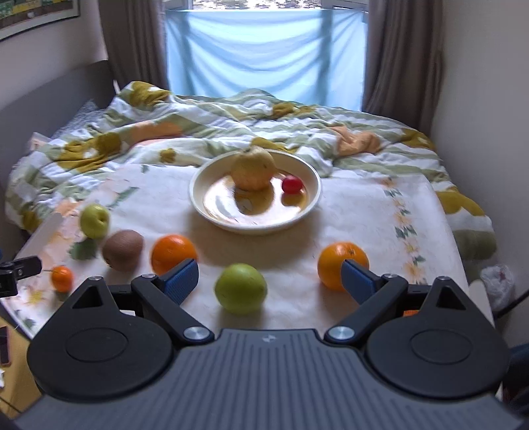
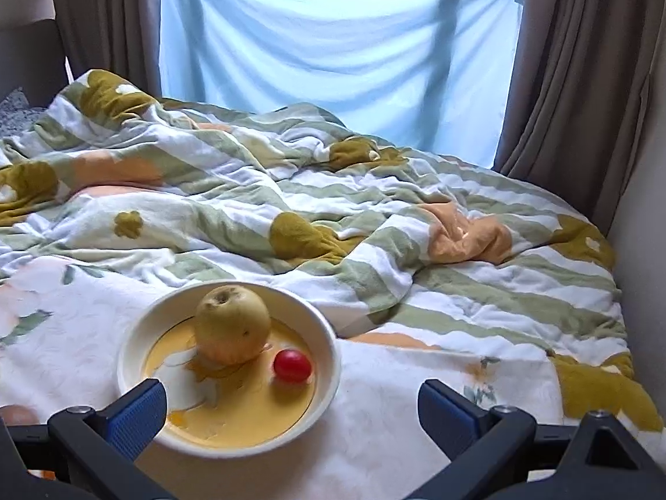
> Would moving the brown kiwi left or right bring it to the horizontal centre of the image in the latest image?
Right
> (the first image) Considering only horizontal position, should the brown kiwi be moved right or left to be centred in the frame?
Right
